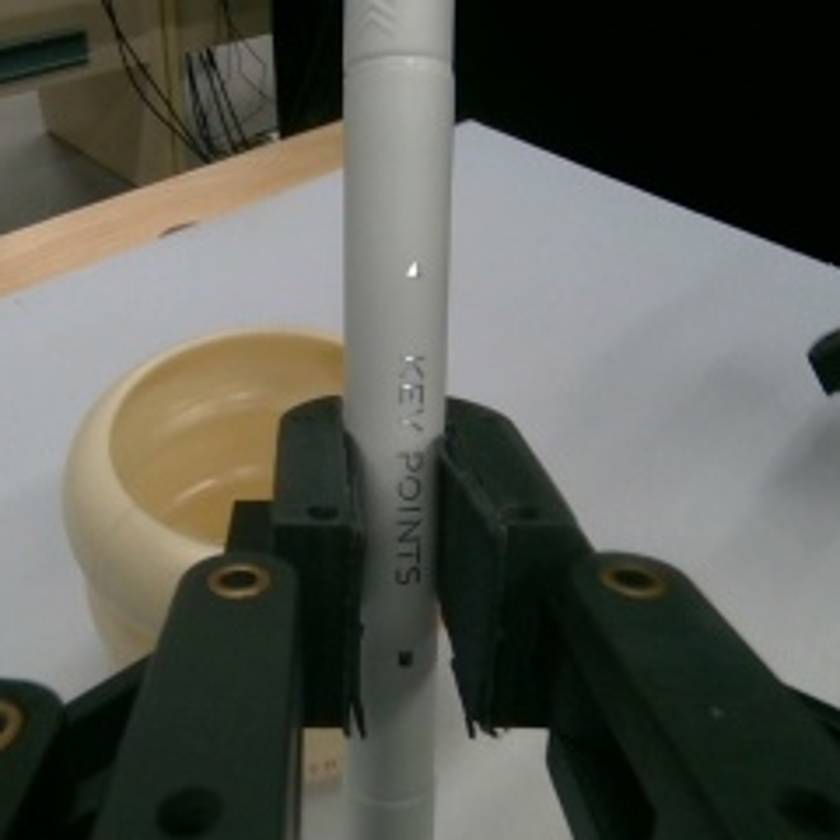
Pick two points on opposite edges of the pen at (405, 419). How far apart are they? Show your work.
Real size ≈ 1.2 cm
Endpoints: (344, 419), (442, 419)
Size in pixels = 442 − 344 = 98 px
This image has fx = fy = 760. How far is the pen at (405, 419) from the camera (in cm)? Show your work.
Distance from the camera = focal length × real size / size in pixels = 760 × 1.2 / 98 = 9.3 cm
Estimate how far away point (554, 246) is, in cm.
45.4
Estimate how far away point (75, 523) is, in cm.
17.4
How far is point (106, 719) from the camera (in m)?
0.07
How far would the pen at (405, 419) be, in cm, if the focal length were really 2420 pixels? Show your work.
Distance from the camera = focal length × real size / size in pixels = 2420 × 1.2 / 98 = 29.6 cm
